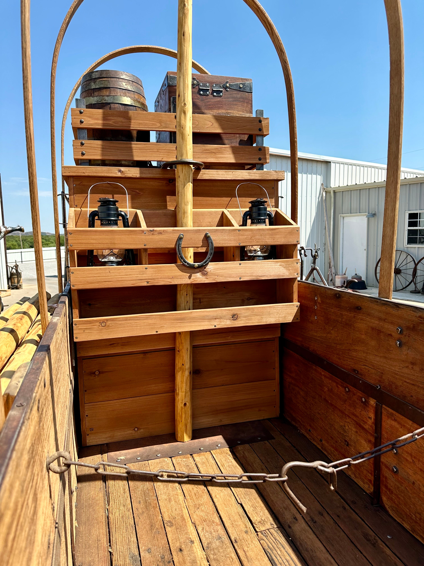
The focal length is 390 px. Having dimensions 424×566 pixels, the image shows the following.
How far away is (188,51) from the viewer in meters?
2.23

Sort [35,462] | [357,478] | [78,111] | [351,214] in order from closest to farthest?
[35,462]
[357,478]
[78,111]
[351,214]

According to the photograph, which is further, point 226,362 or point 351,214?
point 351,214

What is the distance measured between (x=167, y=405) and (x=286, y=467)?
64.5 inches

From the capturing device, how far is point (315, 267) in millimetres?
2883

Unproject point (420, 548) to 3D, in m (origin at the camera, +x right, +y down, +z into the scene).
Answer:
(0.89, 1.13, 1.64)

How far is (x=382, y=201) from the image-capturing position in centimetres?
1098

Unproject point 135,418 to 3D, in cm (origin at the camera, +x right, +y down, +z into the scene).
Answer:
(-51, 90, 257)

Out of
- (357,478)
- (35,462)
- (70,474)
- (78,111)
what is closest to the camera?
(35,462)

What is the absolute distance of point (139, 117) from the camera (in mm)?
2578

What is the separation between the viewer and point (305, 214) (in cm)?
1253

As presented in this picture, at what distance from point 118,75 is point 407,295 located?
32.6 feet

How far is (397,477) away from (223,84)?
2.72 meters

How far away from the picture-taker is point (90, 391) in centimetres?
247

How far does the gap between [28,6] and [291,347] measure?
2329 millimetres

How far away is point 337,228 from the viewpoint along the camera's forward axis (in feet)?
41.4

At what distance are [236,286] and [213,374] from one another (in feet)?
2.10

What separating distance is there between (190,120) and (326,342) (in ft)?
5.15

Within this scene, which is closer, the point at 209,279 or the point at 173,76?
the point at 209,279

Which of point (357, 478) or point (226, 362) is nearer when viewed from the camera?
point (357, 478)

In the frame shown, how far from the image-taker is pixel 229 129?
2748mm

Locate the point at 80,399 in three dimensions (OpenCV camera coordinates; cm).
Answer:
(-84, 74, 245)

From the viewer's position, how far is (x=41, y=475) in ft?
2.88
